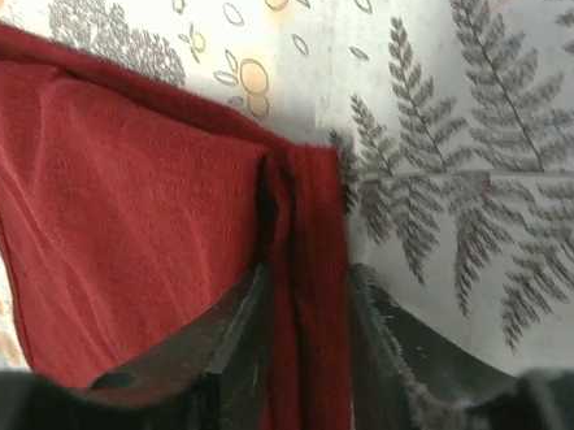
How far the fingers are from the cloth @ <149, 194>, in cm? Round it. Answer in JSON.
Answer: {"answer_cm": 6}
